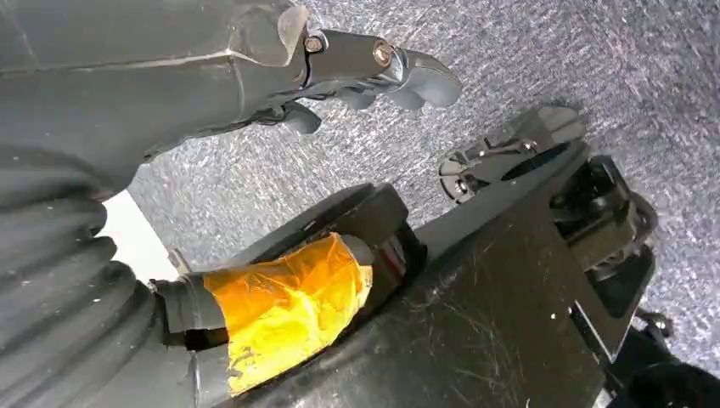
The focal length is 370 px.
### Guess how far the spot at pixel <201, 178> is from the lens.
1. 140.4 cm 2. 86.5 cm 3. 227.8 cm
2.

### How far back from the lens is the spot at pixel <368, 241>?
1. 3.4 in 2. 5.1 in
2.

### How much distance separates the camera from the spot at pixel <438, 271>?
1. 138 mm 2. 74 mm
1.

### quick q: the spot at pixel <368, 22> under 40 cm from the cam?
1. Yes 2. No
2.

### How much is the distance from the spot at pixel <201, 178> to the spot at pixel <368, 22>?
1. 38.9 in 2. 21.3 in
2.

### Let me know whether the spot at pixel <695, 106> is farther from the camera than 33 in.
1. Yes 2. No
2.

